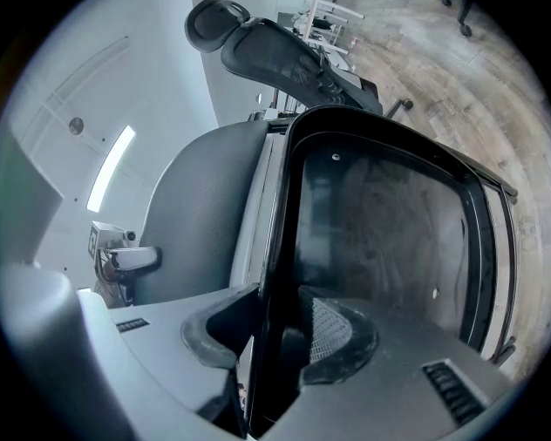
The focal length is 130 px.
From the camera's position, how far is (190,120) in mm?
2177

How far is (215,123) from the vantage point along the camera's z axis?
2.316 m

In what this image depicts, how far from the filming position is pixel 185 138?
261.6 centimetres

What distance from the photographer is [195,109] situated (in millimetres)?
1926

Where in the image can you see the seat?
(390, 234)

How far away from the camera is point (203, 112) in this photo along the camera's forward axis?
6.671ft

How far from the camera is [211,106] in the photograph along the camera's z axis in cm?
190.5
